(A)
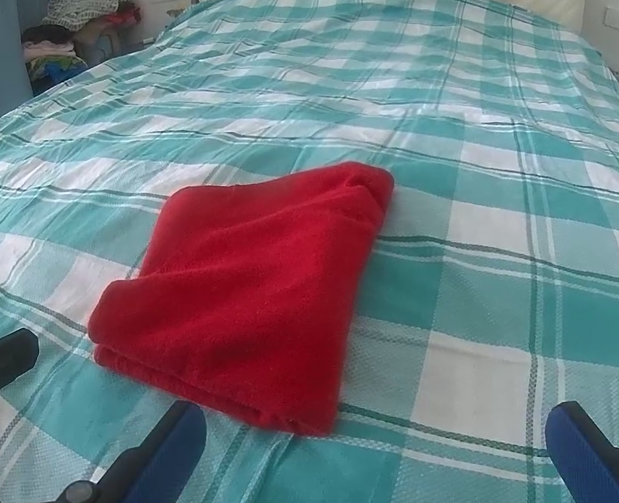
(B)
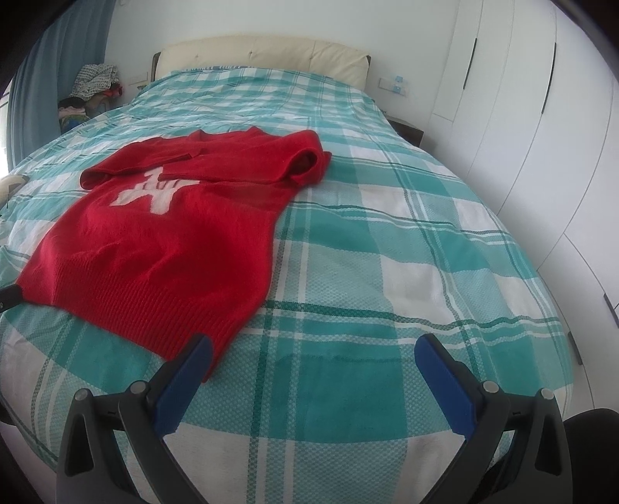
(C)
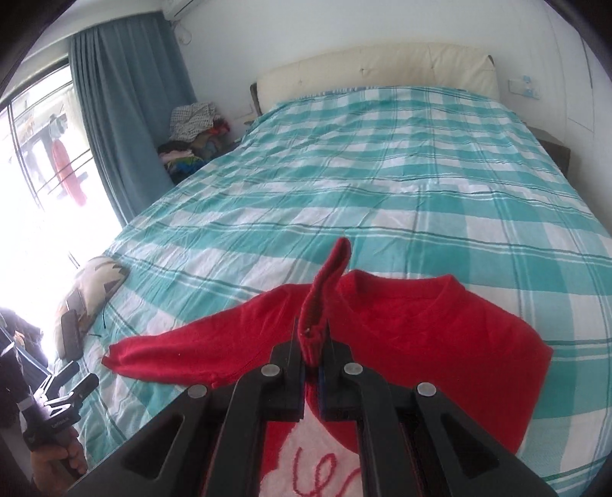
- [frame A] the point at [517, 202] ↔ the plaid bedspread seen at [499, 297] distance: 14.9 cm.
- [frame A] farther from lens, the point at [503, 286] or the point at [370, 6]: The point at [370, 6].
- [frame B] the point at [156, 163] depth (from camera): 31.1 cm.
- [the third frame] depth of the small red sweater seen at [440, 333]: 22.4 cm.
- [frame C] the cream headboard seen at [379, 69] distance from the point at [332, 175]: 97.0 cm.
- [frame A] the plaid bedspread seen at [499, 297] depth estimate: 28.7 cm.
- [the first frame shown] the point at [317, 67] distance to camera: 92.0 cm.
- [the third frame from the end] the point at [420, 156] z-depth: 46.8 cm.
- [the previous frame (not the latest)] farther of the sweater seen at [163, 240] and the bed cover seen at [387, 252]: The bed cover.
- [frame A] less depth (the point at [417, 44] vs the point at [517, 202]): The point at [517, 202].
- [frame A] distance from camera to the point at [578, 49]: 99.4 cm.
